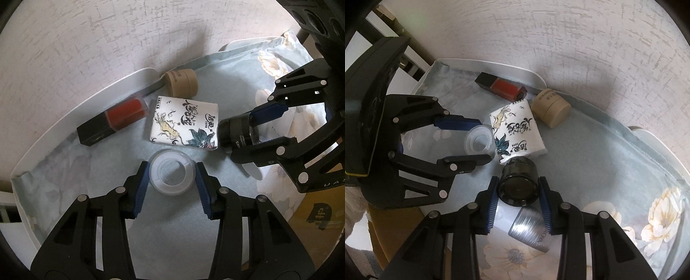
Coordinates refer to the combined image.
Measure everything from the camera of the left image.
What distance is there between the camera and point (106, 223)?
4.7cm

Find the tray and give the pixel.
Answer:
[83,110]

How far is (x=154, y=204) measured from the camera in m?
0.119

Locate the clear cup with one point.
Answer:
(172, 172)

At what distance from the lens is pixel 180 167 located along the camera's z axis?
4.92 inches

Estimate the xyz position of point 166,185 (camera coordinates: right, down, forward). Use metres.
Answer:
(-0.006, 0.041, 0.120)

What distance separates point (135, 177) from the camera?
9.1cm

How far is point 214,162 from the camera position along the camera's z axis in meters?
0.134

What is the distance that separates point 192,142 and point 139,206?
0.245ft

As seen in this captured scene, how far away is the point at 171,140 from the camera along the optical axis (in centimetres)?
12.4

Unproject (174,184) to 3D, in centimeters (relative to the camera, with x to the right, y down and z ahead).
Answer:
(0.2, 4.0, 12.1)

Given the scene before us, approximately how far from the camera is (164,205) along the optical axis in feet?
0.393

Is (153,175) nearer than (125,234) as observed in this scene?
No

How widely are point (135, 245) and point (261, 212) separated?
0.122 metres

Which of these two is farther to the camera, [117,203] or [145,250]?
[145,250]

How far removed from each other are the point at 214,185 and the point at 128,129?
10.3 centimetres

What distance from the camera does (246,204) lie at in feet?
0.206

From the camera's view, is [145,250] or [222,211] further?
[145,250]

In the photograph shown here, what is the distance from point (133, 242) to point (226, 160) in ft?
0.439
